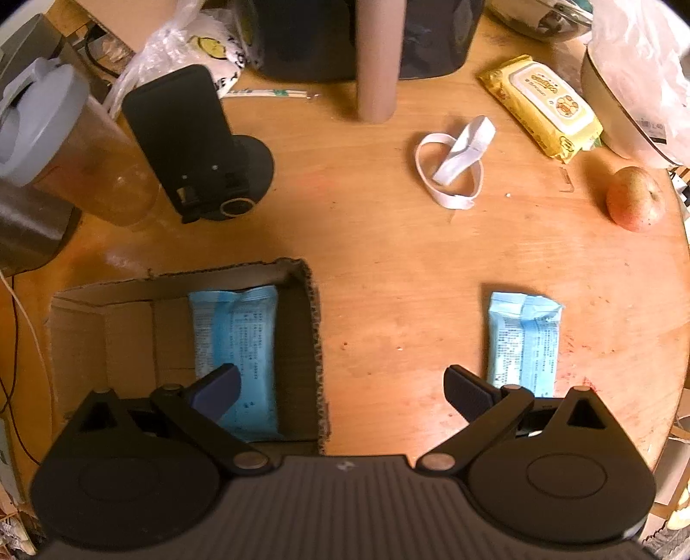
[request] Report the depth value at the open cardboard box located at column 78, row 336.
[reply] 8.5 in
[request] In terms of distance from the camera, does the point at column 419, row 53 exceed the phone stand located at column 194, row 142? True or false?
[reply] true
[request] From this vantage point, how far off is the point at column 91, row 249?
[reply] 10.7 in
[request] quick check: the point at column 359, row 389 or the point at column 206, row 132 closer to cam?
[reply] the point at column 206, row 132
[request] what depth is the point at column 156, row 320 at
[reply] 10.1 in
[request] Judge whether the point at column 396, row 323 lies more than 7 in away from the camera. True or false?
[reply] true
